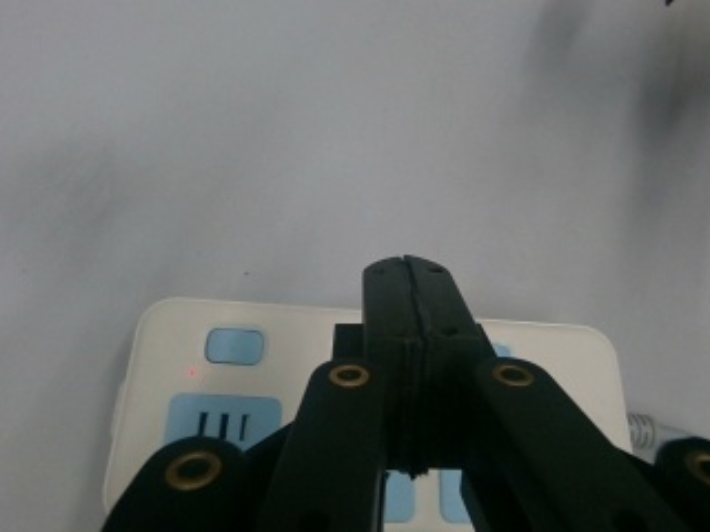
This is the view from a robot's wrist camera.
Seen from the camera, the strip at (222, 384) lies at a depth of fifteen centimetres.
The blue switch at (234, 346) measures one centimetre across.
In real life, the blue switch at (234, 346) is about two centimetres long.
